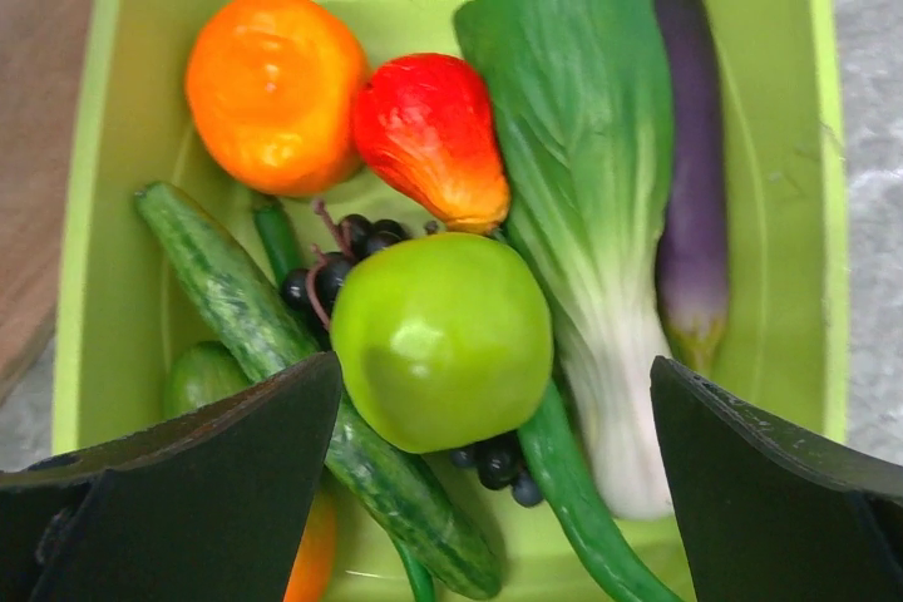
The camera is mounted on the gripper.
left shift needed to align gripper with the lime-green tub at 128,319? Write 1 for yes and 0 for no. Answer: 1
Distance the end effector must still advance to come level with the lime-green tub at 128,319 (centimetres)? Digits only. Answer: 4
